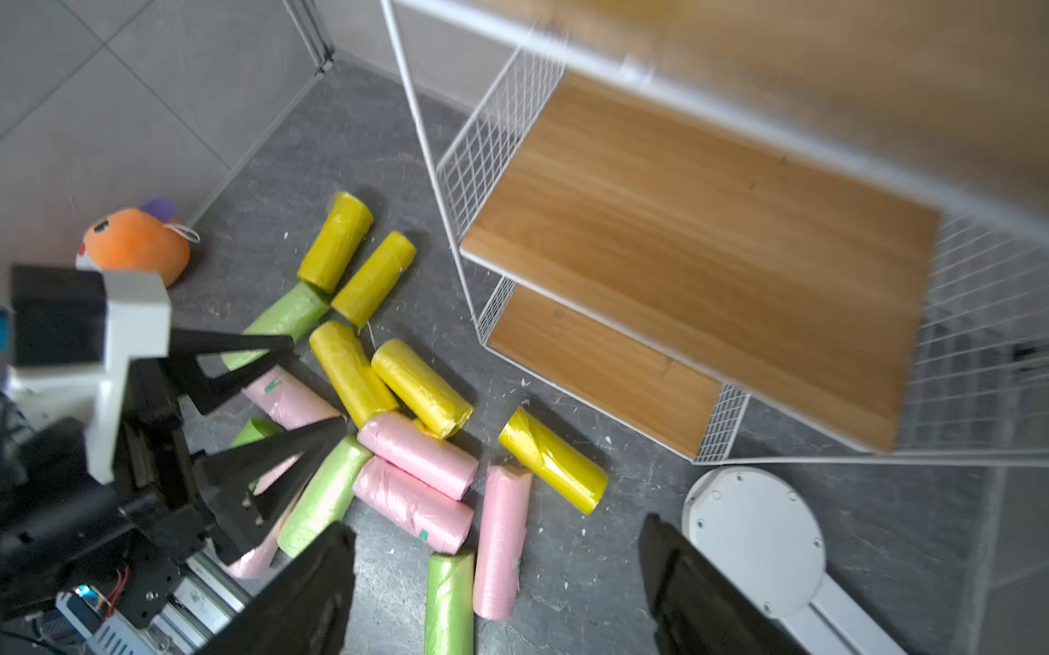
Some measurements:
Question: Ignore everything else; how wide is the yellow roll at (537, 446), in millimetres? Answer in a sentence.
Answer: From the image, the width of the yellow roll at (537, 446) is estimated at 47 millimetres.

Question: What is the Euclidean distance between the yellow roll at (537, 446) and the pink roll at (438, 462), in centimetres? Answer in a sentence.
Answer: The Euclidean distance from the yellow roll at (537, 446) to the pink roll at (438, 462) measures 11.4 centimetres.

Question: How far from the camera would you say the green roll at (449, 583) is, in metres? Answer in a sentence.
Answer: From the viewpoint of this photo, the green roll at (449, 583) is 0.389 metres away.

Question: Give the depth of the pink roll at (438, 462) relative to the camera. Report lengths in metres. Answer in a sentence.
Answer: The estimated depth of the pink roll at (438, 462) from the camera is 0.422 metres.

